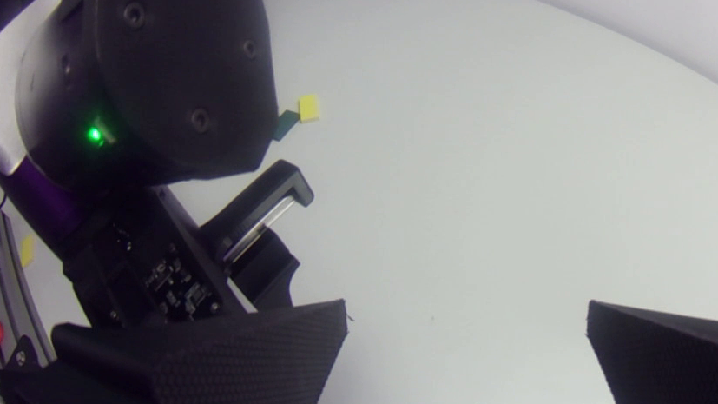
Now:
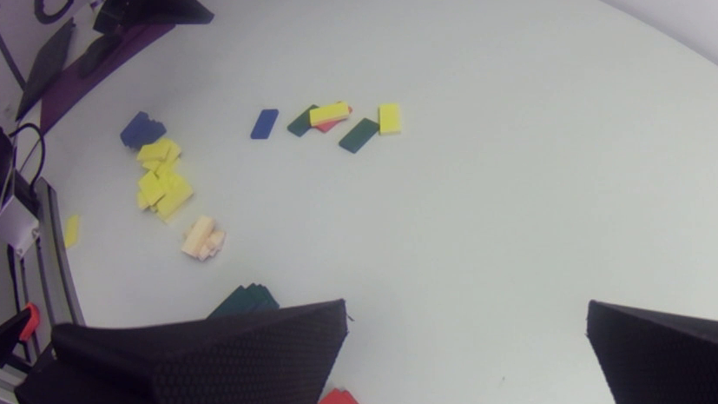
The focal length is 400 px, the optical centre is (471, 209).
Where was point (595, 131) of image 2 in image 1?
[498, 98]
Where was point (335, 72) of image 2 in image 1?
hidden
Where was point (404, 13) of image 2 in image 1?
[318, 19]
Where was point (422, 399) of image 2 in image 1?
[358, 346]
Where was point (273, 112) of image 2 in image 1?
hidden
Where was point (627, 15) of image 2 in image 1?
out of view
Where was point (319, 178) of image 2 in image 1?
hidden
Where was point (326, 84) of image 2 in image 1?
hidden
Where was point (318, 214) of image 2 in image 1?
hidden
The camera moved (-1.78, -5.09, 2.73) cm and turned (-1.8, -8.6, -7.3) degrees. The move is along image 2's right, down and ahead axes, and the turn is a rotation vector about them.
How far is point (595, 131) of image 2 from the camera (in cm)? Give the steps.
Match in image 1: (498, 98)
Lens distortion: small
Corrected for the turn = (498, 98) rotated by (1.8, 8.6, 7.3) degrees = (575, 90)
Parallax in y = 90 - 131 = -41 px
Pixels from centre = 90 - 209 = -119 px
Depth = (focal length × move down - pixels from centre × move ahead) / parallax = (400 × (-5.09) - (-119) × 2.73) / (-41) = (-2036 - (-324.87)) / (-41) = -1711.13 / (-41) = 41.7 cm
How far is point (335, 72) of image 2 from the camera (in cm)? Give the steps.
Match in image 1: hidden, so can't triangulate
Depth by eye ≈ 44.5 cm
